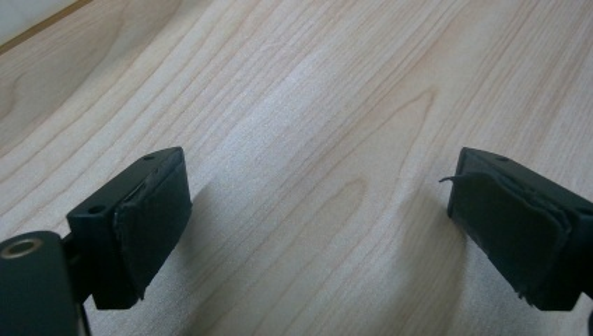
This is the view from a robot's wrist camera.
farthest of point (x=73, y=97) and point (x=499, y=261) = point (x=73, y=97)
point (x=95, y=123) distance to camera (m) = 0.112
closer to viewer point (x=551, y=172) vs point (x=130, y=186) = point (x=130, y=186)
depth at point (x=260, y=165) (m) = 0.105
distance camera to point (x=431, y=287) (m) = 0.090
